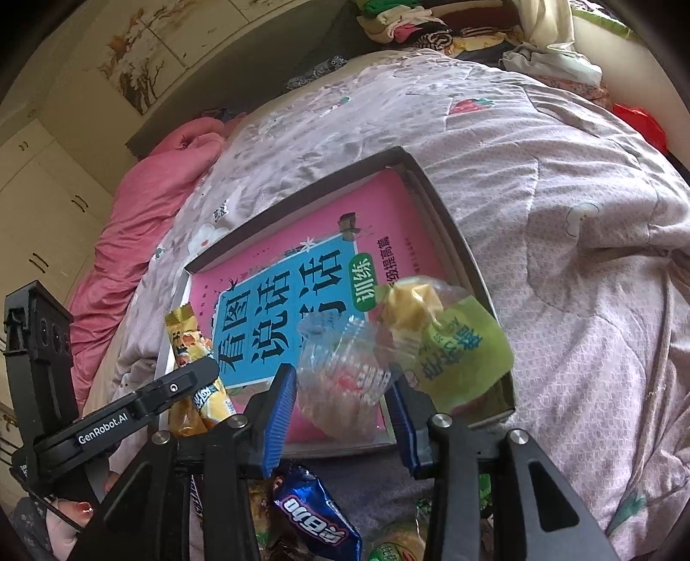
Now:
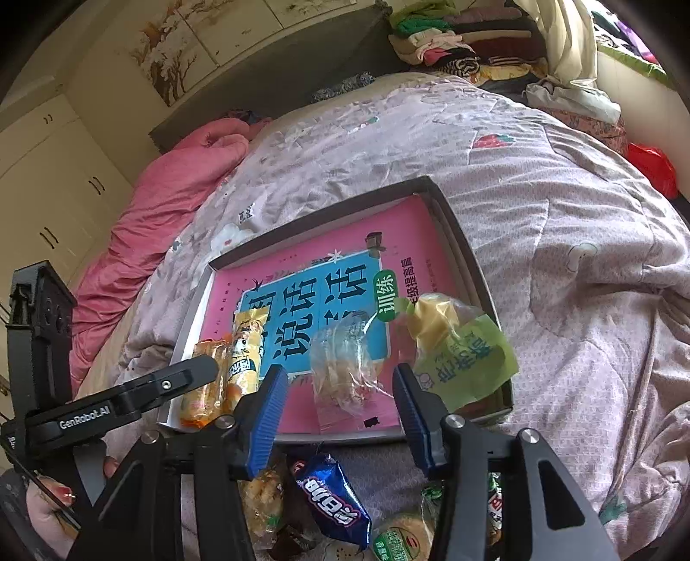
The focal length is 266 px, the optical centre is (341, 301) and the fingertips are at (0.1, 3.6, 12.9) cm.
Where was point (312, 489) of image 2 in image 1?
[292, 509]
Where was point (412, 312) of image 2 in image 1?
[387, 300]
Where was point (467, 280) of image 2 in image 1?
[453, 256]
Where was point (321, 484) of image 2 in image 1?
[301, 503]
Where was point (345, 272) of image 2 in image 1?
[319, 260]
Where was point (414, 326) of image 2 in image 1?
[389, 316]
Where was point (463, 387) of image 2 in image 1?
[454, 384]
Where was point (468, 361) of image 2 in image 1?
[456, 353]
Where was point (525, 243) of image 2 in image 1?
[516, 207]
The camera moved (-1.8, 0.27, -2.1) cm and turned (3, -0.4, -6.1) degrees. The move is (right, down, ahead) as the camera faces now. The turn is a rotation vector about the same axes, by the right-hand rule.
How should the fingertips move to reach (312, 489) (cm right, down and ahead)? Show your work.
Match in image 1: (292, 509)
Lens distortion: too large to triangulate
Depth by eye ≈ 11.1 cm
Right of the camera ≈ -1.5 cm
Down from the camera ≈ 9.6 cm
Offset = (right, down, depth) - fingertips = (-1.5, 9.6, 11.1) - (0.1, 3.6, 12.9) = (-1.6, 6.0, -1.8) cm
Would closing now pinch that exact spot? no
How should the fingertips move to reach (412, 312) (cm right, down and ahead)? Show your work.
Match in image 1: (387, 300)
Lens distortion: small
Corrected for the turn = (387, 300) rotated by (-3, 0.4, 6.1) degrees = (388, 319)
Shift in x = 388 - 412 = -24 px
Pixels from centre = 388 - 341 = 47 px
Depth = (focal length * move right - pixels from centre * move ahead) / shift = (266 * (-1.8) - 47 * (-2.1)) / (-24) = (-478.8 - (-98.7)) / (-24) = -380.1 / (-24) = 15.8 cm
Right of the camera = (x - centre x) * depth / focal length = (412 - 341) * 15.8 / 266 = 4.2 cm
Down from the camera = (y - centre y) * depth / focal length = (312 - 301) * 15.8 / 266 = 0.7 cm
Offset = (right, down, depth) - fingertips = (4.2, 0.7, 15.8) - (0.1, 3.6, 12.9) = (4.1, -2.9, 2.9) cm
Would closing now pinch that exact spot? no
